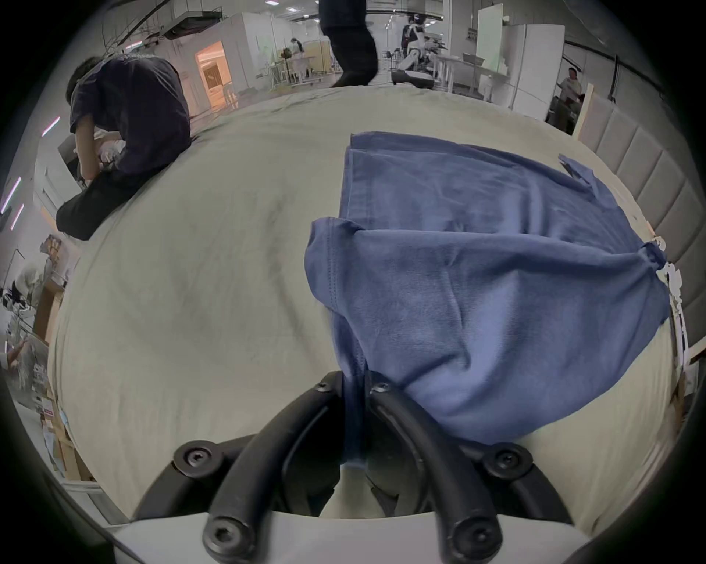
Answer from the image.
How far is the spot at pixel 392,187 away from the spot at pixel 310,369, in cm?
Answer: 16.4 centimeters
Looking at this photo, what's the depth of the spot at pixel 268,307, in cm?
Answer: 13.1 centimeters
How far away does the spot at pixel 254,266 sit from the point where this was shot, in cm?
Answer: 14.9 centimeters
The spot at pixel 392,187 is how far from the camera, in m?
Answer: 0.178 meters
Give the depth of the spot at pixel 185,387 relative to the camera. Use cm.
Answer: 10.3 centimeters
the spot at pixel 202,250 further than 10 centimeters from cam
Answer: Yes
